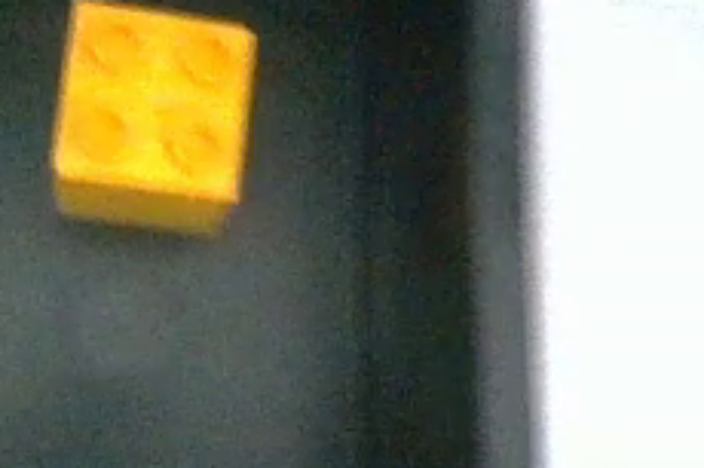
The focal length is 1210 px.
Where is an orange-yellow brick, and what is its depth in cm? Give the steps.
Location: (148, 154)
Endpoints: (61, 105), (245, 132)
Size in pixels = sqrt((245 - 61)^2 + (132 - 105)^2) = 186 px
Real size ≈ 3.2 cm
Distance = focal length * real size / size in pixels = 1210 * 3.2 / 186 = 20.8 cm
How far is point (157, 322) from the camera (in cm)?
24.4
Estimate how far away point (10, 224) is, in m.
0.240
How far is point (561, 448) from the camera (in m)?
0.182
